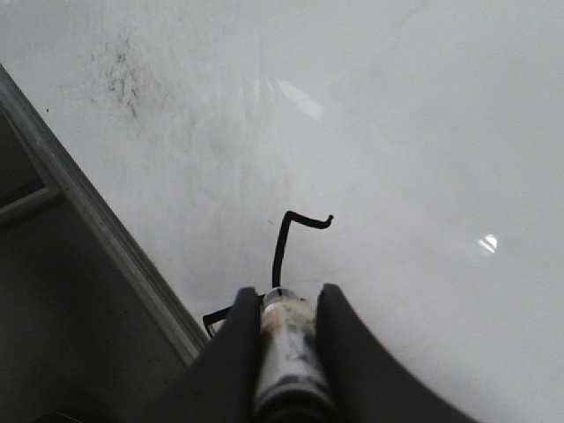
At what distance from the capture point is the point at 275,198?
0.669 feet

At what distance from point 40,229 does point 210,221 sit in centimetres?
118.6

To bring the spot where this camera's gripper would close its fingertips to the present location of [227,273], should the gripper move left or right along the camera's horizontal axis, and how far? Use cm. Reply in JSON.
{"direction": "left", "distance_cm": 3.0}

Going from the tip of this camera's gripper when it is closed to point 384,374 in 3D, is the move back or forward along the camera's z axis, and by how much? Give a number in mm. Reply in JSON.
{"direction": "back", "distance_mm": 41}

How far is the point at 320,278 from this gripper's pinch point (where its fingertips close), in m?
0.077

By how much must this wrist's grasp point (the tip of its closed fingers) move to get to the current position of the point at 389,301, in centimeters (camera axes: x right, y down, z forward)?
(4.2, 0.9, 6.0)

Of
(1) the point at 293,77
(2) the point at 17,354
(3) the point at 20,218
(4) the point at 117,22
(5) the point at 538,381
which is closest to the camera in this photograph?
(5) the point at 538,381

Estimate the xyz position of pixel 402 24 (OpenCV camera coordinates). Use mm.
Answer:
(46, -70, 172)

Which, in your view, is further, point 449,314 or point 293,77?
point 293,77

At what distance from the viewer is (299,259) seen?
198 mm

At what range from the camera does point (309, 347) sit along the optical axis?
91 millimetres

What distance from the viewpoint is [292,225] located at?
0.655 feet

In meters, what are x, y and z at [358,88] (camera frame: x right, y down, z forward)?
(0.031, -0.048, 0.182)

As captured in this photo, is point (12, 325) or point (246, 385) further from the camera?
point (12, 325)

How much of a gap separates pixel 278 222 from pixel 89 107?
0.494ft

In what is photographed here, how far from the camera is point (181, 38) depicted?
0.757ft

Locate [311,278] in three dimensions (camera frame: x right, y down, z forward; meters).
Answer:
(0.012, 0.035, 0.195)

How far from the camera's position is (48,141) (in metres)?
0.284

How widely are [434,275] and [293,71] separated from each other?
10.8 centimetres

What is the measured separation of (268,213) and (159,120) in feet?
0.283

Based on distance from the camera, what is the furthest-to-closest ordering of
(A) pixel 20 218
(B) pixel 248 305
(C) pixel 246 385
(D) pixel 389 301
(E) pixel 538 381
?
(A) pixel 20 218 > (D) pixel 389 301 > (E) pixel 538 381 > (B) pixel 248 305 > (C) pixel 246 385

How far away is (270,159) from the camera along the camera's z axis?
0.205 m

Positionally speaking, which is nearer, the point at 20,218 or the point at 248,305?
the point at 248,305

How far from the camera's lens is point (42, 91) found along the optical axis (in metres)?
0.291

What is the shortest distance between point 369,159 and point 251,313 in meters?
0.103

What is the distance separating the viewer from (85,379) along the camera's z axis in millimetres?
1030

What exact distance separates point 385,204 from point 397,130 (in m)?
0.030
